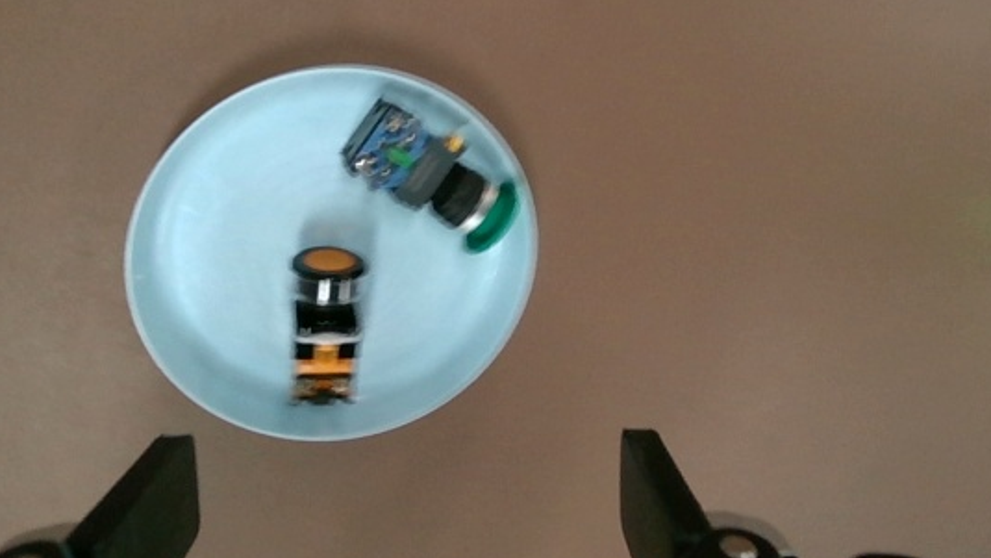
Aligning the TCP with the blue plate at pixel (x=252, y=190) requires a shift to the left.
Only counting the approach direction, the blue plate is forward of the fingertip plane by 16.6 cm.
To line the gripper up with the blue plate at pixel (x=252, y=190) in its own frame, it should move 8.3 cm left and 4.1 cm up.
